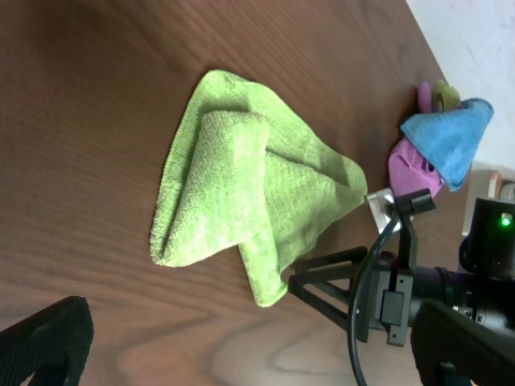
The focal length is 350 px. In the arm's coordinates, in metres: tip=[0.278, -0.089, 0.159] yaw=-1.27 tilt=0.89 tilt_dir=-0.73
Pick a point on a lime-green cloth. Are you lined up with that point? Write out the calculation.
Lime-green cloth: at (259, 186)
Where the gripper would land if lowered vertically: (43, 238)
Gap right in the picture ≈ 0.159 m
Gap up in the picture ≈ 0.032 m
Picture right, in the arm's axes = (cos(yaw), sin(yaw)) = (cos(-1.27), sin(-1.27)) = (0.296, -0.955)
Picture up, in the arm's axes = (-sin(yaw), cos(yaw)) = (0.955, 0.296)
Move = gap right × picture right + gap up × picture up = 0.159 × (0.296, -0.955) + 0.032 × (0.955, 0.296) = (0.078, -0.142) m
Goal = tip + move = (0.278, -0.089) + (0.078, -0.142) = (0.356, -0.231) m
Distance to move = √(0.078² + (-0.142)²) = 0.162 m
Lined up (within 0.02 m)? 0.162 ≥ 0.02, so no
